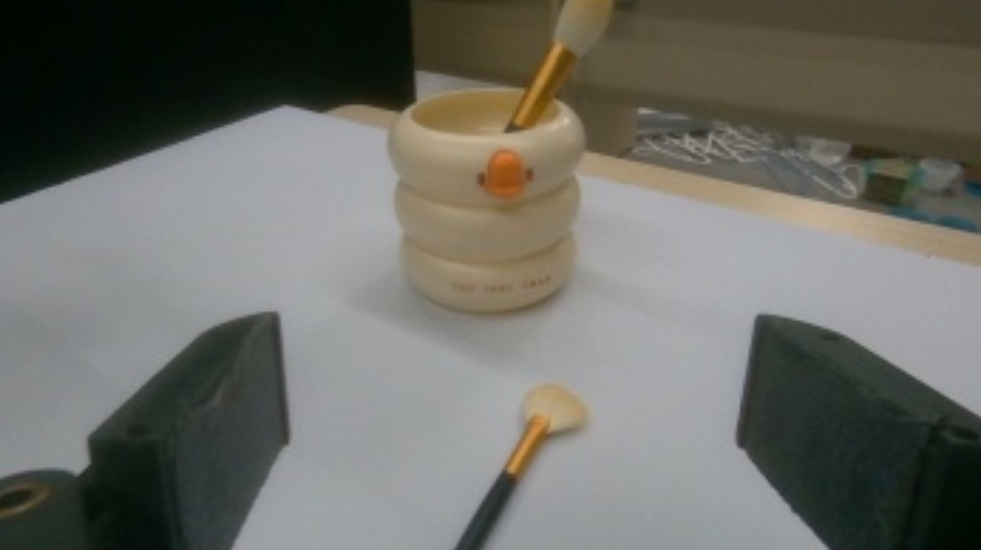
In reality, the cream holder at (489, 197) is 9.6 cm wide.
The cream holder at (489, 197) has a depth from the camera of 29.3 cm.
